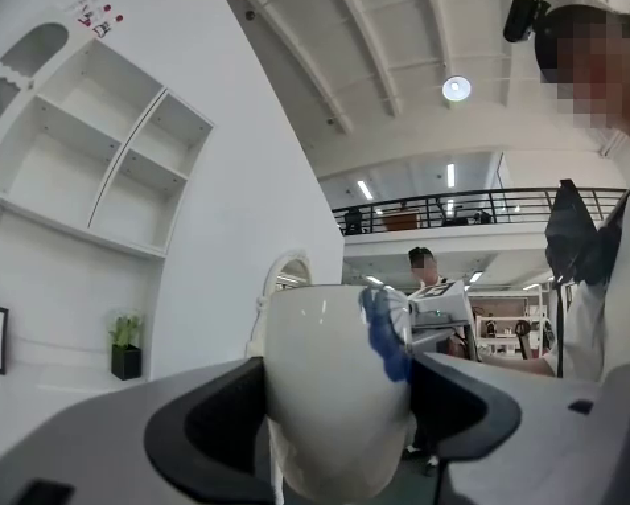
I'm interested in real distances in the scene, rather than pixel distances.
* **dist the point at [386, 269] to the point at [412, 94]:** 4.67 m
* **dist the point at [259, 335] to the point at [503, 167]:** 6.24 m
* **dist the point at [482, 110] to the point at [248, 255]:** 6.31 m
